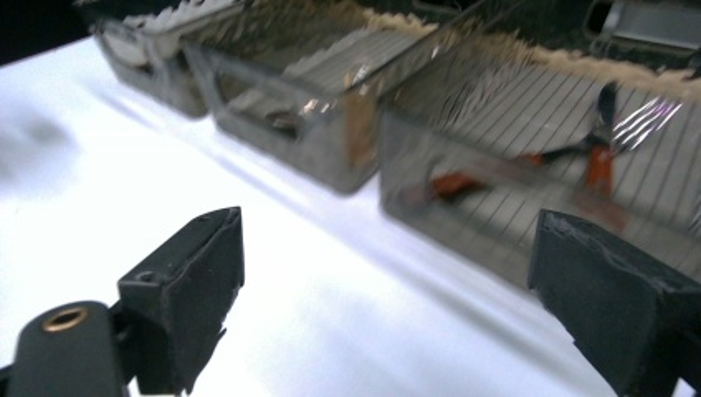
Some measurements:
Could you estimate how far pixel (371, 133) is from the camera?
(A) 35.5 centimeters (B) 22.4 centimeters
B
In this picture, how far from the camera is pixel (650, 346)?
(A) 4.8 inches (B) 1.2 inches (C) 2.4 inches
C
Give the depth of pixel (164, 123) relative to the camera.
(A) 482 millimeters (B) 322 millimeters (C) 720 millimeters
B
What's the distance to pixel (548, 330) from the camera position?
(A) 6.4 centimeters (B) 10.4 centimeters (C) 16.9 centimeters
C
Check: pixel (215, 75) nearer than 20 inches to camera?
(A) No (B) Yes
B
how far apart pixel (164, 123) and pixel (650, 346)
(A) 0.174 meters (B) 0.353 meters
B
